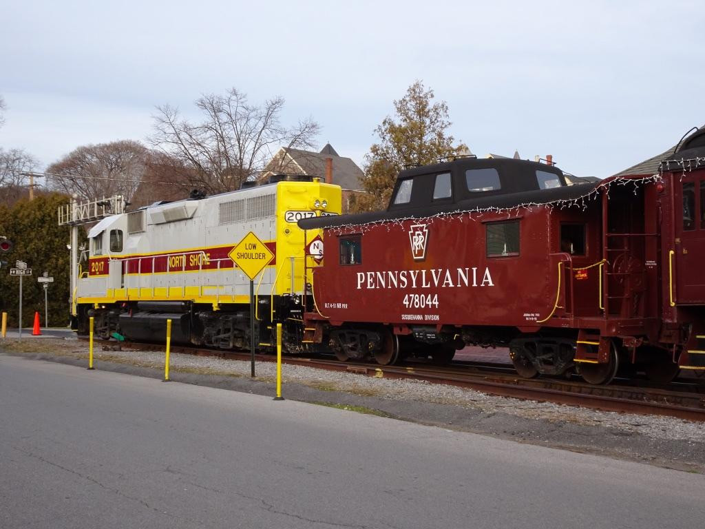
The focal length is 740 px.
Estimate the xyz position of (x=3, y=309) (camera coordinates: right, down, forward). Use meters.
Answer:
(-19.24, 2.48, 40.94)

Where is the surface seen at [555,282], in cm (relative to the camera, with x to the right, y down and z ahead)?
(332, 29, 1219)

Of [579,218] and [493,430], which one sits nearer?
[493,430]

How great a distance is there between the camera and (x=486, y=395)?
1202cm

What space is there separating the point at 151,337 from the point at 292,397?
10.8 m

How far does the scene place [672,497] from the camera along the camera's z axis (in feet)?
20.4

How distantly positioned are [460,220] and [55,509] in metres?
9.41

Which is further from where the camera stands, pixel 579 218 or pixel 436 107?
pixel 436 107

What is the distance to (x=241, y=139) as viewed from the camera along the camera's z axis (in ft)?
134

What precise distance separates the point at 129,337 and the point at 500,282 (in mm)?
13812

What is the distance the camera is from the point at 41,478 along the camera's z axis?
6770mm

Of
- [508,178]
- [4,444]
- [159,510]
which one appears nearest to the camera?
[159,510]

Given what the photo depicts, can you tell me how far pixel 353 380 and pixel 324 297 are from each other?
10.7ft

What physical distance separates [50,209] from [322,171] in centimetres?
2188

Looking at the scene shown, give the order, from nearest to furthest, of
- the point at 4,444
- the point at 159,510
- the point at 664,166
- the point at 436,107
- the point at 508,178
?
the point at 159,510 → the point at 4,444 → the point at 664,166 → the point at 508,178 → the point at 436,107

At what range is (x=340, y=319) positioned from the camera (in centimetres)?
1644

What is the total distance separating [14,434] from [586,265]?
8.98 metres

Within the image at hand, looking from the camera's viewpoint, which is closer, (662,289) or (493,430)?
(493,430)

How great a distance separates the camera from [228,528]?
17.7ft

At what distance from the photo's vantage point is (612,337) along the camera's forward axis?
11531 millimetres

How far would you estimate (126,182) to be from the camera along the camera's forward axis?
70.3 m

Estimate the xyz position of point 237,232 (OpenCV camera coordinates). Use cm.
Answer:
(-300, -83, 1931)

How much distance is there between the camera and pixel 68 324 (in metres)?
41.4
